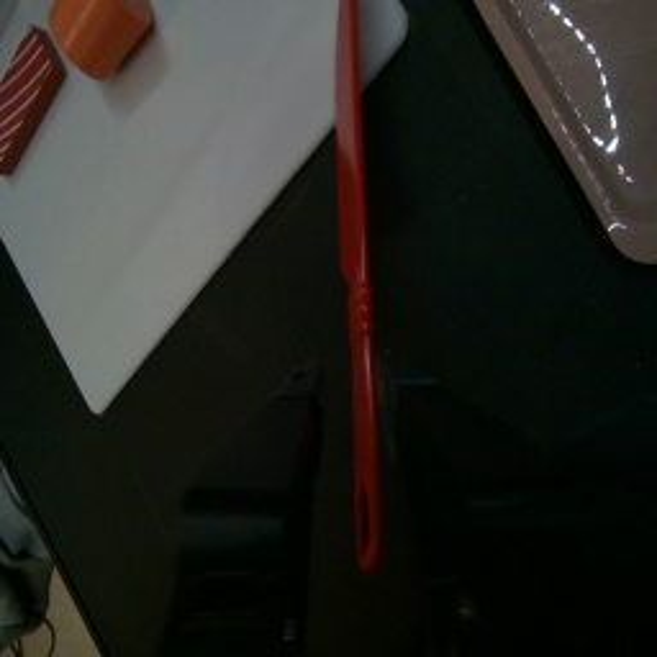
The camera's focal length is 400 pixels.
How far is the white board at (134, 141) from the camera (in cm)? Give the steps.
Real size ≈ 14.2 cm
Edges: (64, 84), (246, 231)
Apparent size = √((246 - 64)² + (231 - 84)²) = 234 px
Depth = focal length · real size / apparent size = 400 · 14.2 / 234 = 24.3 cm
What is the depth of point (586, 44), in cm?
16.1
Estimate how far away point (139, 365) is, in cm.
25.1
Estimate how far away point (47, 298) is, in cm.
26.9
